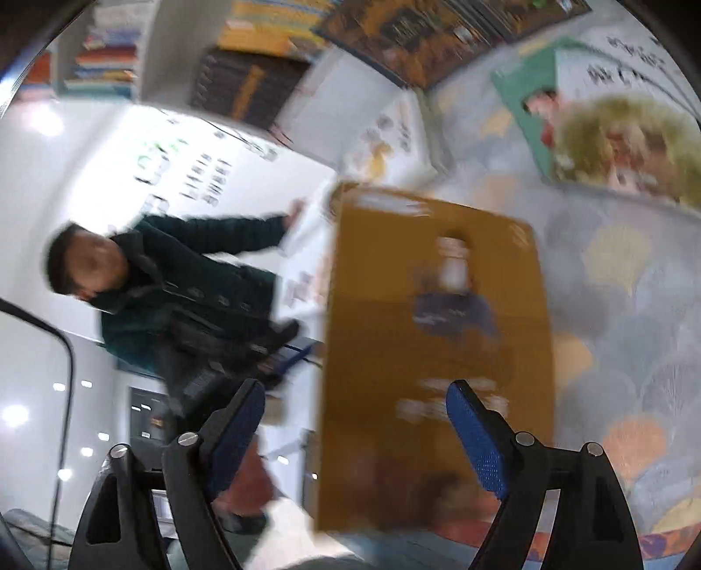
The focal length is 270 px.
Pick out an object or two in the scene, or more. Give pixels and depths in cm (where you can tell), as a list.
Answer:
- brown book (433, 350): 13.6 cm
- green-edged picture book (614, 131)
- dark green jacket (175, 285)

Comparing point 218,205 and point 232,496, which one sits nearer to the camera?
point 232,496

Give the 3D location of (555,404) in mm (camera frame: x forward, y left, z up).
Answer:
(135, -135, -64)

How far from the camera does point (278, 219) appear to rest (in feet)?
2.429

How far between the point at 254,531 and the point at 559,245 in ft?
1.139

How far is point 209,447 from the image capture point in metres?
0.065

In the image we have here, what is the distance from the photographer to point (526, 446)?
6.3 centimetres

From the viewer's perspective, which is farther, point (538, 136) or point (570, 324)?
point (538, 136)

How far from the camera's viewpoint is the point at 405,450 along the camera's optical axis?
0.119 m

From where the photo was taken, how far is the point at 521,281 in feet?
0.506

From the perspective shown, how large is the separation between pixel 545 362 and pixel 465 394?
91mm

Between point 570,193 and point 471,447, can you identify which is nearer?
point 471,447

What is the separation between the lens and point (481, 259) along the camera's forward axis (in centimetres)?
15.5

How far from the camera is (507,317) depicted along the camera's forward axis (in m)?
0.145

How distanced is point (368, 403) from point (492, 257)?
0.389ft

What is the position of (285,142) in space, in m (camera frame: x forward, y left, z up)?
(0.522, 0.156, 0.381)

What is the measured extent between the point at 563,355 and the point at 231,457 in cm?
19.5

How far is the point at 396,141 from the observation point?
31.1 centimetres
